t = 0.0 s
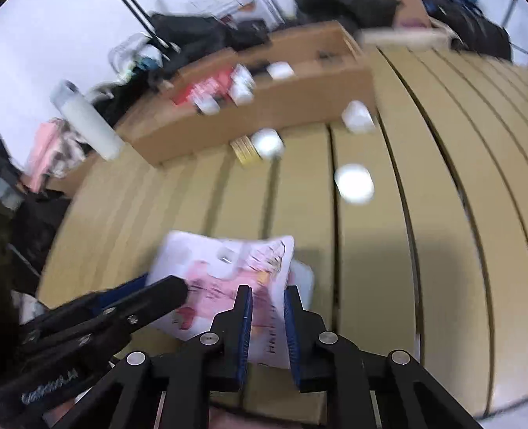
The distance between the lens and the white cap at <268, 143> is 24.4 cm.
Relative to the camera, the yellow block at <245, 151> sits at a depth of 25.4 cm.
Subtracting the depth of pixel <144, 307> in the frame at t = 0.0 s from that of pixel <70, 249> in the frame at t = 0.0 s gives 22.4 cm.
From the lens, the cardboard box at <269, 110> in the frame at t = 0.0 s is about 23.3 cm away.
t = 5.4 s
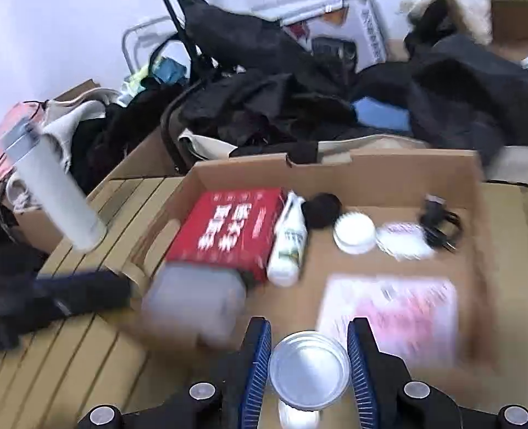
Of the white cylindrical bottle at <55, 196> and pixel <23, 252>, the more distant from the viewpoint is pixel <23, 252>.
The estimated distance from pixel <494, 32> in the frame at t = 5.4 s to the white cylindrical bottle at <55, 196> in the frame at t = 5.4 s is 63.3 cm.
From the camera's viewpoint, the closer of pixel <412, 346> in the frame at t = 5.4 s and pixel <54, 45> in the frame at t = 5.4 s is pixel <412, 346> in the frame at t = 5.4 s.
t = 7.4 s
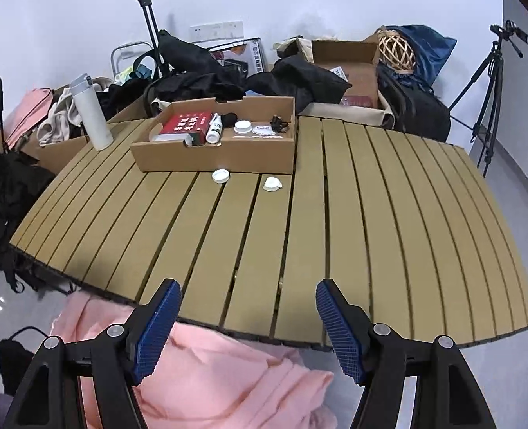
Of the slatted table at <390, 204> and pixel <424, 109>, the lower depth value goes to the slatted table at <390, 204>.
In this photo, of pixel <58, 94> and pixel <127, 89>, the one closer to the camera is pixel <127, 89>.
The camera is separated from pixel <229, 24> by 79.0 cm.
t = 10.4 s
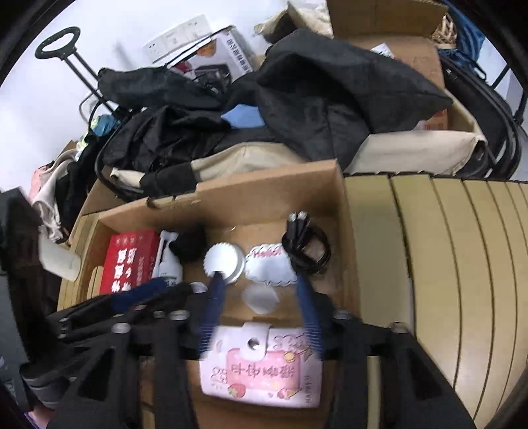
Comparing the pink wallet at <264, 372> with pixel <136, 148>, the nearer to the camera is the pink wallet at <264, 372>.
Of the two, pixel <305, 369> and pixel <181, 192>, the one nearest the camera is pixel <305, 369>.
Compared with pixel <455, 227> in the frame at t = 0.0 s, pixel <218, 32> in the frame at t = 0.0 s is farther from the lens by 44.2 cm.
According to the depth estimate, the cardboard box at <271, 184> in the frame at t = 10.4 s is 15.4 cm from the camera.
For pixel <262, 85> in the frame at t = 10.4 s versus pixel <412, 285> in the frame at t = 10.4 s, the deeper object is pixel <262, 85> in the frame at t = 10.4 s.
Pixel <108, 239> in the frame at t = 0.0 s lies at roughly 29.0 cm from the camera.
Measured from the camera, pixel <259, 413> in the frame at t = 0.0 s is 11.8 cm away.
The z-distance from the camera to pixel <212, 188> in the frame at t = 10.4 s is 16.3 cm.
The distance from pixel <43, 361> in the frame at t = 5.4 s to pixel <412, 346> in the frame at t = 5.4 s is 42.2 cm.
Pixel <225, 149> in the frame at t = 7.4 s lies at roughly 38.3 cm from the camera.
